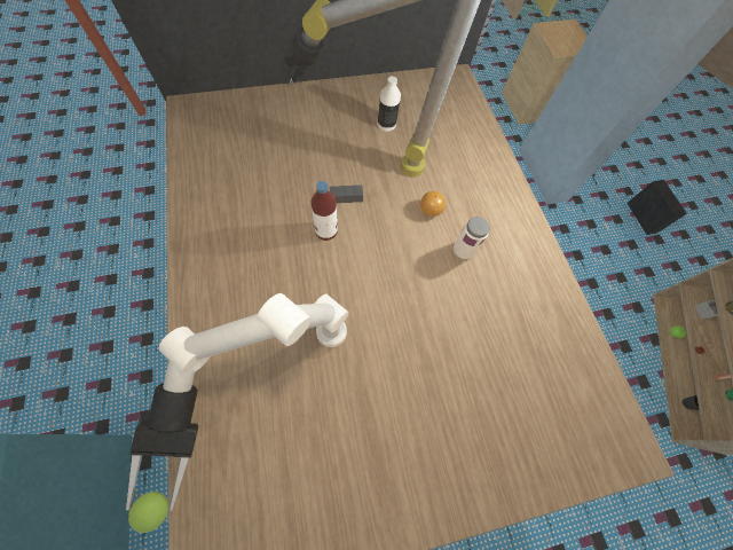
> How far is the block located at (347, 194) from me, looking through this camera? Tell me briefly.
Around 112.3 centimetres.
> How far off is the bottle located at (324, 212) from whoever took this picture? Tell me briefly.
I'd estimate 95.7 centimetres.
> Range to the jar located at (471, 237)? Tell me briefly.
98.3 centimetres.
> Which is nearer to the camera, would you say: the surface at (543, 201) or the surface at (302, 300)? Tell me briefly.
The surface at (302, 300) is nearer.
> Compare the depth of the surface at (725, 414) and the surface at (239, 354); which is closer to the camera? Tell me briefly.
The surface at (239, 354), by the look of it.
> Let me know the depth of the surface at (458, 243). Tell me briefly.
It's 105.1 centimetres away.
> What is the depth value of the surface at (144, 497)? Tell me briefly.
The camera is 64.5 centimetres from the surface at (144, 497).
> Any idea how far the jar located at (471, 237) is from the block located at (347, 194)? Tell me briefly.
The distance is about 40.3 centimetres.
